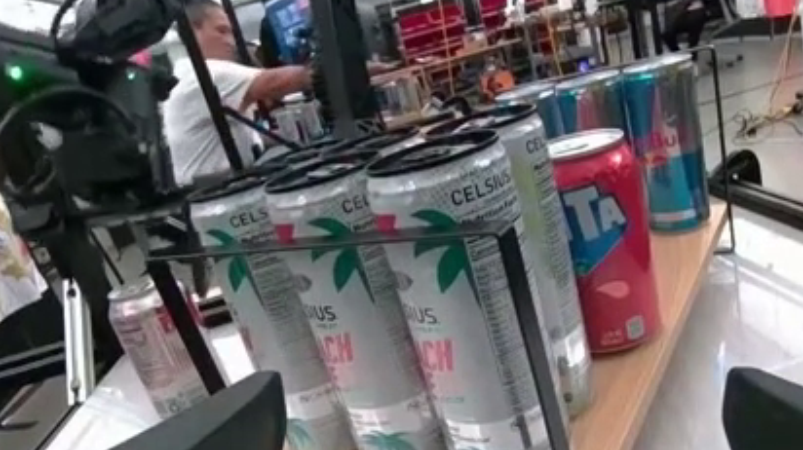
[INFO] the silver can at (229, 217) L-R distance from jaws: 11.4 centimeters left
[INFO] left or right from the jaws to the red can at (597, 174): right
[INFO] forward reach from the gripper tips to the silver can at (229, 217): 19.1 centimeters
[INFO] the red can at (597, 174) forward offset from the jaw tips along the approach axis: 24.2 centimeters
